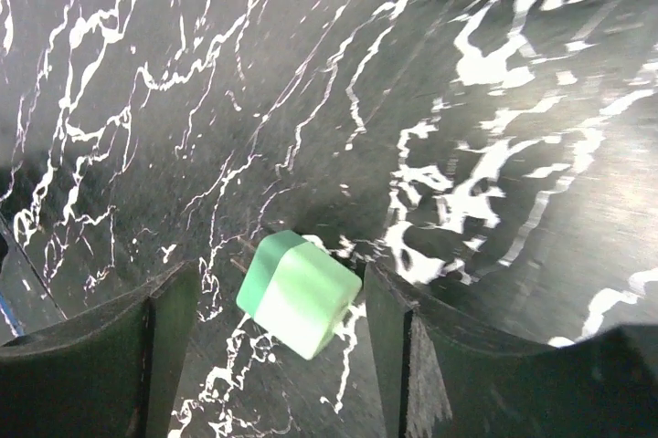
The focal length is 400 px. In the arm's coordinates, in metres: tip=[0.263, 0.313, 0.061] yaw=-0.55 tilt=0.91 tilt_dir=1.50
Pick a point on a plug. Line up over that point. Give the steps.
Plug: pixel (303, 294)
Spot straight below the gripper: (311, 258)
Error right in the image ≈ -0.001 m
Error up in the image ≈ -0.015 m
Image right, in the arm's axes = (cos(yaw), sin(yaw)) = (cos(-0.55), sin(-0.55)) = (0.853, -0.523)
Image up, in the arm's axes = (-sin(yaw), cos(yaw)) = (0.523, 0.853)
Move = error right * image right + error up * image up = -0.001 * (0.853, -0.523) + (-0.015) * (0.523, 0.853) = (-0.009, -0.012) m
Target = tip + move = (0.263, 0.313) + (-0.009, -0.012) = (0.254, 0.301) m
Distance to move = sqrt((-0.009)^2 + (-0.012)^2) = 0.015 m
Lined up already (within 0.02 m)? 0.015 < 0.02, so yes
